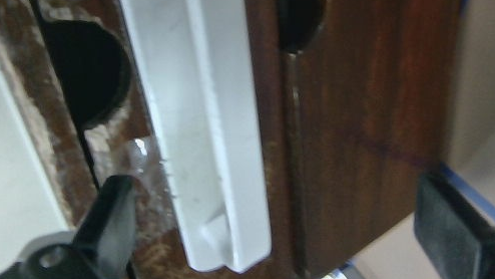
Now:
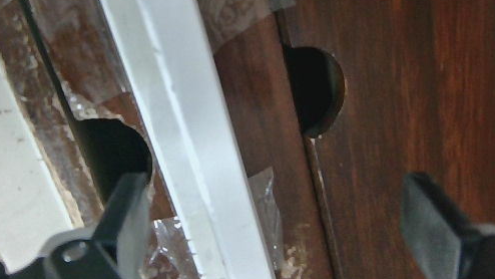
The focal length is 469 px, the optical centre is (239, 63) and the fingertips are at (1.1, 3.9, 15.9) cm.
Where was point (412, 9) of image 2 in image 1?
out of view
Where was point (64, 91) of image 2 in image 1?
out of view
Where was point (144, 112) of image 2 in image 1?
[129, 16]
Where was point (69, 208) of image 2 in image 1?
[33, 126]
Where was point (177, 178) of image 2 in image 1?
[161, 92]
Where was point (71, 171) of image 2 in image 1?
[38, 83]
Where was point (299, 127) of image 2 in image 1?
[278, 42]
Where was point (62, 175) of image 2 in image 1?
[28, 87]
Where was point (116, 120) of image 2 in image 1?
[93, 24]
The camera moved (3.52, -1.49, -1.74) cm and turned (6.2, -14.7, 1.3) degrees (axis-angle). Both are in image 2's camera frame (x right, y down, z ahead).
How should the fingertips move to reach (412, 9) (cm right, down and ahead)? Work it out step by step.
In image 1: out of view, so can't triangulate
Estimated depth ≈ 17.7 cm
Right of the camera = (x - centre x) × depth / focal length = (412 - 239) × 17.7 / 469 = 6.5 cm
Down from the camera = (y - centre y) × depth / focal length = (9 - 63) × 17.7 / 469 = -2.0 cm
From the fingertips = (right, down, depth) - fingertips = (6.5, -2.0, 17.7) - (1.1, 3.9, 15.9) = (5.4, -5.9, 1.8) cm
Between the fingers? no
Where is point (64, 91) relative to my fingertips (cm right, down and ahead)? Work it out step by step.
In image 1: out of view, so can't triangulate
Estimated depth ≈ 14.9 cm
Right of the camera = (x - centre x) × depth / focal length = (64 - 239) × 14.9 / 469 = -5.6 cm
Down from the camera = (y - centre y) × depth / focal length = (91 - 63) × 14.9 / 469 = 0.9 cm
From the fingertips = (right, down, depth) - fingertips = (-5.6, 0.9, 14.9) - (1.1, 3.9, 15.9) = (-6.7, -3.0, -1.0) cm
Between the fingers? no
